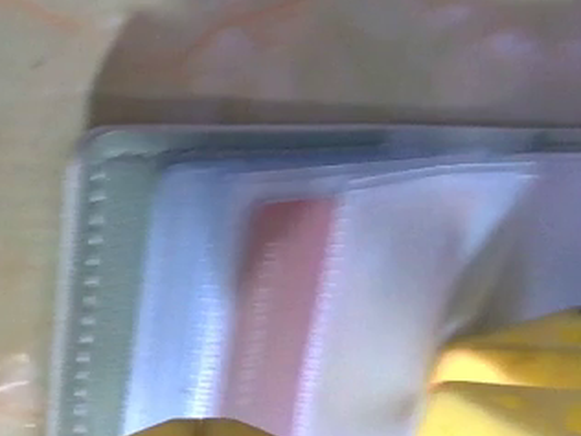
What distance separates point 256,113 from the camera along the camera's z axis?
0.112 m

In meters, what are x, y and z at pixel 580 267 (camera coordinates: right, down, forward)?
(0.068, 0.012, 0.182)

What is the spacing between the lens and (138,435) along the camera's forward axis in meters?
0.084

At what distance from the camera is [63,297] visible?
101 mm

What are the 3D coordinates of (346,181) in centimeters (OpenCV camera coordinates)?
(0.8, -0.6, 11.6)

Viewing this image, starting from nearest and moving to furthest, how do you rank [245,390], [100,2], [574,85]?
[100,2], [245,390], [574,85]

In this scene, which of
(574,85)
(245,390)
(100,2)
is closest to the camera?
(100,2)

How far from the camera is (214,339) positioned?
0.107 meters

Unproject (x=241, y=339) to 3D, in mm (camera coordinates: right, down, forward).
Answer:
(-8, 18, 110)

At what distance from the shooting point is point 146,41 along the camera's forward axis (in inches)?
3.79

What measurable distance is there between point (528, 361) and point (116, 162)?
96 mm

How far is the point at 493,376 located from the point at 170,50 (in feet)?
0.315

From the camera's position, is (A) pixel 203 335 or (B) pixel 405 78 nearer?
(A) pixel 203 335

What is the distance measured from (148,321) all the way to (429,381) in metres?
0.073

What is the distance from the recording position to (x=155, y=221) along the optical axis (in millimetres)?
97

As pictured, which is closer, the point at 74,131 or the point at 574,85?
the point at 74,131

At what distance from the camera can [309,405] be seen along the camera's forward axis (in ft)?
0.418

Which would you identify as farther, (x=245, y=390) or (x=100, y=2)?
(x=245, y=390)

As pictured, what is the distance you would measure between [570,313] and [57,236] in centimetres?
11.6

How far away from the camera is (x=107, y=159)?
93 millimetres

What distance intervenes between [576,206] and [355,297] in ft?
0.234

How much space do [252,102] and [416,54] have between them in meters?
0.036

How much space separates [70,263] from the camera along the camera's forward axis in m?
0.100
